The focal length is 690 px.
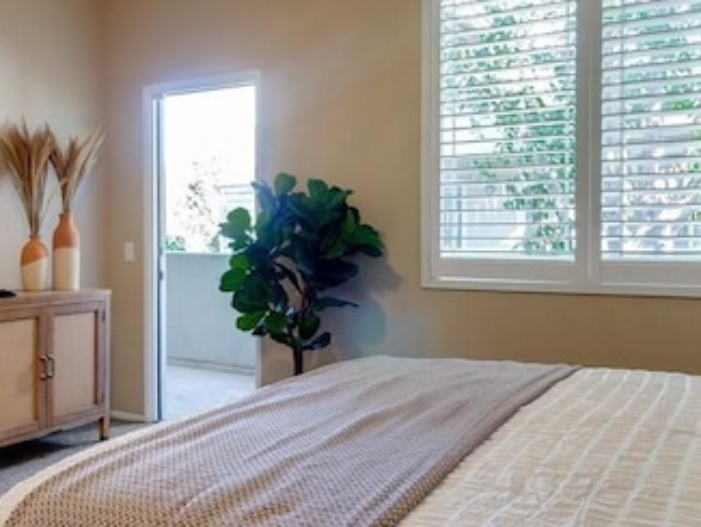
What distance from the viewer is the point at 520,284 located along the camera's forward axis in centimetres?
332

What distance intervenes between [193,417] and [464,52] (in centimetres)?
247

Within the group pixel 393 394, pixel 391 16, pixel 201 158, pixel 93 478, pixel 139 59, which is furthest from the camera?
pixel 201 158

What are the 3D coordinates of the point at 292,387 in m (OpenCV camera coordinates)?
(-0.18, 0.36, 2.02)

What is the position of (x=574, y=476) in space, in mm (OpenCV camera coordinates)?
(401, 384, 1304)

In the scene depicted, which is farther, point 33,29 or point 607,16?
point 33,29

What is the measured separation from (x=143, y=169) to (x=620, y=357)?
9.53ft

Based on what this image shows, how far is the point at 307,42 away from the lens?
12.3 ft

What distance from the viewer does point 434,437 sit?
4.95 feet

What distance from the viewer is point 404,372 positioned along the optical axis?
2.25 metres

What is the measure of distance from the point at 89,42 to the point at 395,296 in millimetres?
2569

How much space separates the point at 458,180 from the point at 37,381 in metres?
2.37

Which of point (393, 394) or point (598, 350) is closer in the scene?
point (393, 394)

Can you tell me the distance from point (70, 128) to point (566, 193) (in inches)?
115

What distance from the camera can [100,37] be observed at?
14.2 feet

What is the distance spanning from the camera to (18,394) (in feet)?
11.0

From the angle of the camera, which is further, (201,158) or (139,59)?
(201,158)

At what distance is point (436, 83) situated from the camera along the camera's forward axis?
11.4 ft

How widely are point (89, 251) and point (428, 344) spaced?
7.44 ft

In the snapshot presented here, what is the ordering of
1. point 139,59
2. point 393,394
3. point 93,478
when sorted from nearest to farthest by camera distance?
point 93,478
point 393,394
point 139,59

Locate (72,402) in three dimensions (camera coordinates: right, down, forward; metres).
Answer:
(-1.53, 0.76, 3.66)

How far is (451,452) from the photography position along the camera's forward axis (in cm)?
140

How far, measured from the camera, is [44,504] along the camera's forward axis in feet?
3.69
